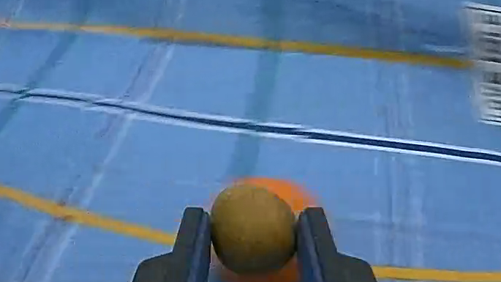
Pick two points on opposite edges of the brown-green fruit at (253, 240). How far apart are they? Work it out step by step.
True size ≈ 2.6 cm
Endpoints: (253, 184), (253, 273)
Apparent size = 273 − 184 = 89 px
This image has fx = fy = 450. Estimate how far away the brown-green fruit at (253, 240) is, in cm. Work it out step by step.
Distance = focal length × true size / apparent size = 450 × 2.6 / 89 = 13.1 cm
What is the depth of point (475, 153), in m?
0.226
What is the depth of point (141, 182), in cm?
21.5
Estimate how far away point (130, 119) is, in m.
0.252
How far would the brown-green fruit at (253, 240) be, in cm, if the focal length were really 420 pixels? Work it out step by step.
Distance = focal length × true size / apparent size = 420 × 2.6 / 89 = 12.3 cm
